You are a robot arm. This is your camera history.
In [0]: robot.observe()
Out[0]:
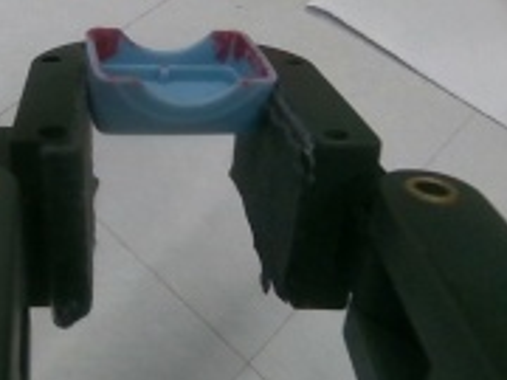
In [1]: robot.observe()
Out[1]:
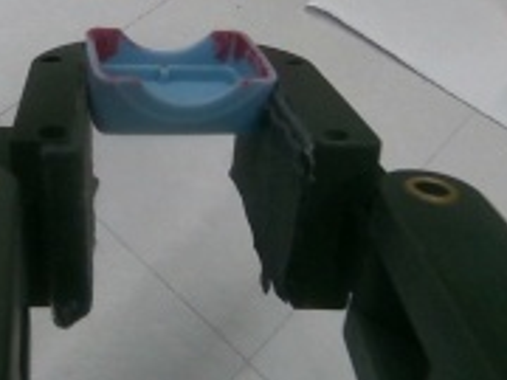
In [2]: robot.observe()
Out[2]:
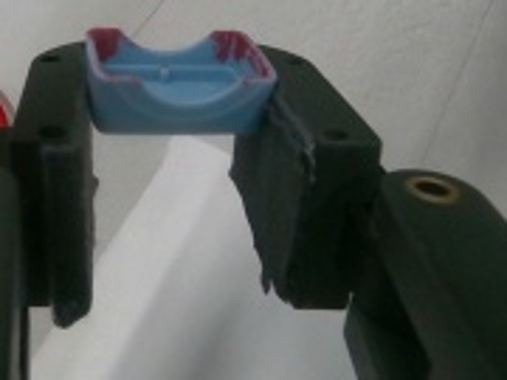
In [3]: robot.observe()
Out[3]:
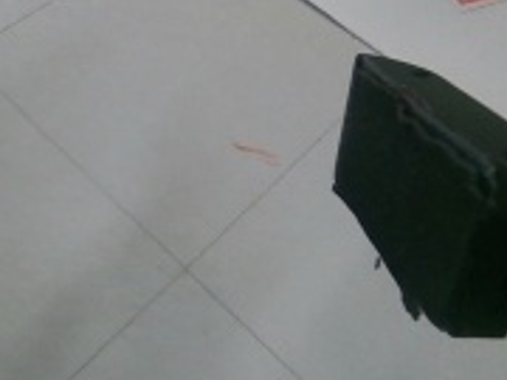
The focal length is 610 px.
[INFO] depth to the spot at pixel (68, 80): 17 cm.
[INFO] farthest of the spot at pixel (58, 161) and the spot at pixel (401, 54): The spot at pixel (401, 54).
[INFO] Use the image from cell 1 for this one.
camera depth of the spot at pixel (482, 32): 21 cm.
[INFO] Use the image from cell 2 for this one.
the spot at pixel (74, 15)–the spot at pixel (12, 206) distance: 14 cm.
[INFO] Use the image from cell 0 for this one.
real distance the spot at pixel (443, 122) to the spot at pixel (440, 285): 12 cm.
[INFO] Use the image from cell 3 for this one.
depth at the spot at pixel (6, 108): 16 cm.
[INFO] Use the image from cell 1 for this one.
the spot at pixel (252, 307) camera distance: 15 cm.
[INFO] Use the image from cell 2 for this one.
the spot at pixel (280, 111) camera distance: 9 cm.
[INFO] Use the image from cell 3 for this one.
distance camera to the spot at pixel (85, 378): 14 cm.
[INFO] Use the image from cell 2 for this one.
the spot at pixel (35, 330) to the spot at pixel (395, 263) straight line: 10 cm.
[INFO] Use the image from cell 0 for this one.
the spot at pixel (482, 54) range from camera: 20 cm.
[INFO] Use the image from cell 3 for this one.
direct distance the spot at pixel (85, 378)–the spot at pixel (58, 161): 6 cm.
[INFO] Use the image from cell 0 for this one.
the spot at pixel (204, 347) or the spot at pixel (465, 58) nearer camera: The spot at pixel (204, 347).
